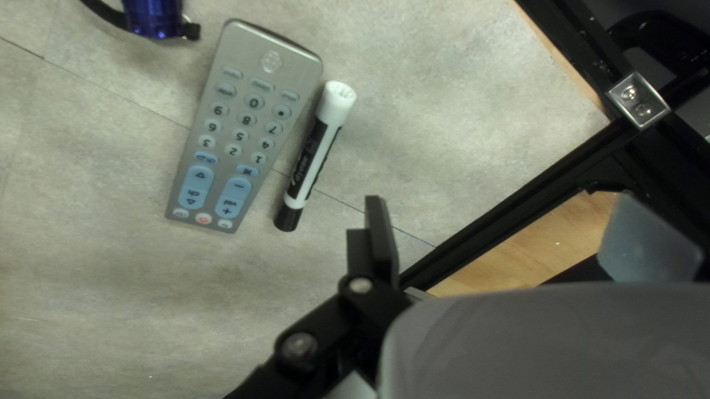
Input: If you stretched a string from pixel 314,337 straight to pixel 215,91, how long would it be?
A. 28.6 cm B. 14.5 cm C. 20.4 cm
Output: B
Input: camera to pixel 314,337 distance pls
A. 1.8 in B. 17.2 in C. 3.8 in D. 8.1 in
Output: C
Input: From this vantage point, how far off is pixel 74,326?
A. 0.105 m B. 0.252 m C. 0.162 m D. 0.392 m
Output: D
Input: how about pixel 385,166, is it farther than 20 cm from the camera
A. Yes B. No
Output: A
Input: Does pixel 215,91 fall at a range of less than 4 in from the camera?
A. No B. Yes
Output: A
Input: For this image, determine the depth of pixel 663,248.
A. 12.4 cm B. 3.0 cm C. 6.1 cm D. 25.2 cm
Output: A
